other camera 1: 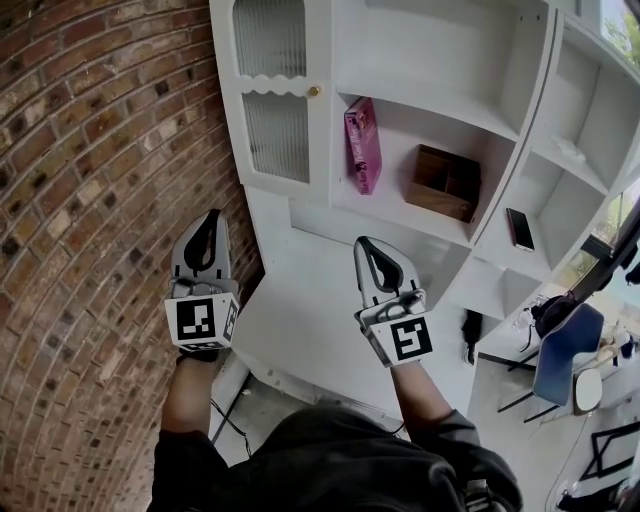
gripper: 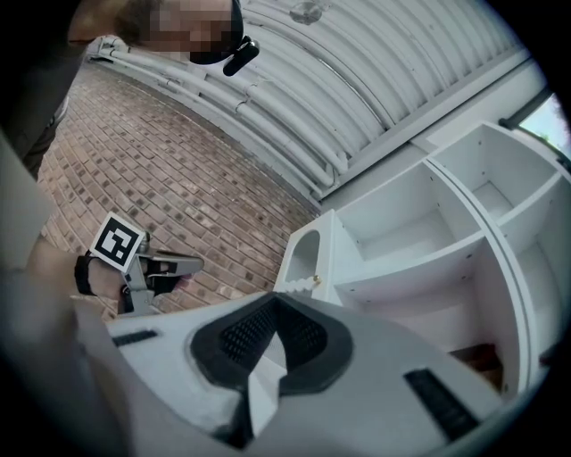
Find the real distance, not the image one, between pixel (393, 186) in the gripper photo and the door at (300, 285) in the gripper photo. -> 484 millimetres.
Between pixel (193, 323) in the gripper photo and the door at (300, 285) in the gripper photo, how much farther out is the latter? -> 394 millimetres.
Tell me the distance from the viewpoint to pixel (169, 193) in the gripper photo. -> 552 millimetres.
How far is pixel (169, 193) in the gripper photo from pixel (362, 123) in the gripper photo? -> 1535 millimetres.
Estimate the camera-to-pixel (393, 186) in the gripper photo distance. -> 391 millimetres.
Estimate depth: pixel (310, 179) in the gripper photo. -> 1095 millimetres.
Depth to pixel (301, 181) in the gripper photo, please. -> 1312 millimetres.
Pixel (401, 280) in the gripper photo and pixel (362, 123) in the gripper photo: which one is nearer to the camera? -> Pixel (401, 280) in the gripper photo.
